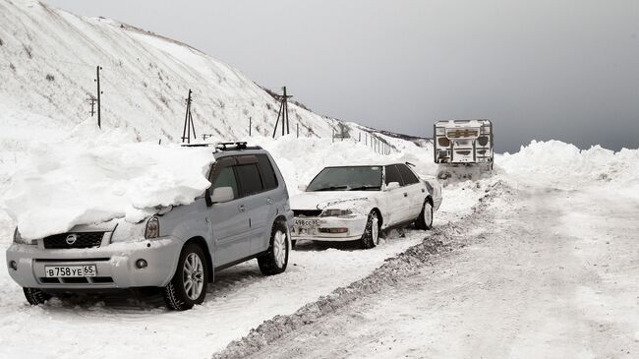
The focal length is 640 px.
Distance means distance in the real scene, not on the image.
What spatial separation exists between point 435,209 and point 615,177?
17.4 m

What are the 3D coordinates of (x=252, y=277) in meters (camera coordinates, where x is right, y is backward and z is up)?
(-0.93, -8.89, -1.36)

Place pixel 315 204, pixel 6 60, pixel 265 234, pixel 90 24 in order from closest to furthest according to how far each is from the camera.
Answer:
pixel 265 234
pixel 315 204
pixel 6 60
pixel 90 24

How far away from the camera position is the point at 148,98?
51.6 metres

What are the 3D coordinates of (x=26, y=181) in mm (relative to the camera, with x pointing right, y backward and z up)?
(-3115, -6805, -21)

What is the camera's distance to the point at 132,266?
6.36m

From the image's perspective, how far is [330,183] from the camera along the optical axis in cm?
1253

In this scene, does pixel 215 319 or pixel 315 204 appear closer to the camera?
pixel 215 319

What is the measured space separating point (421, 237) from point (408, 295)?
5.29m

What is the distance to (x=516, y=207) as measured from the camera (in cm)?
1862

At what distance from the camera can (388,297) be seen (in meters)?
7.40

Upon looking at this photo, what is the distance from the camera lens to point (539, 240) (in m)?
12.0

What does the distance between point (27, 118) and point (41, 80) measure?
29.1ft

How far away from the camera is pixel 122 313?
6.79 meters

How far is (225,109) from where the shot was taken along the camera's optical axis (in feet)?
217

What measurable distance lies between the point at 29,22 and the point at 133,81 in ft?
31.1

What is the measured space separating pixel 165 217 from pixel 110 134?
1.70 m

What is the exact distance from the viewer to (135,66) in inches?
2270

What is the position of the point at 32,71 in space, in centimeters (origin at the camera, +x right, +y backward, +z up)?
(-1759, -3934, 664)

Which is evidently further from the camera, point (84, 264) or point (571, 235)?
point (571, 235)

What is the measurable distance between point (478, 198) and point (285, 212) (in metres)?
14.2

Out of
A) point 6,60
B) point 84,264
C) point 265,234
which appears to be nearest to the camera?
point 84,264
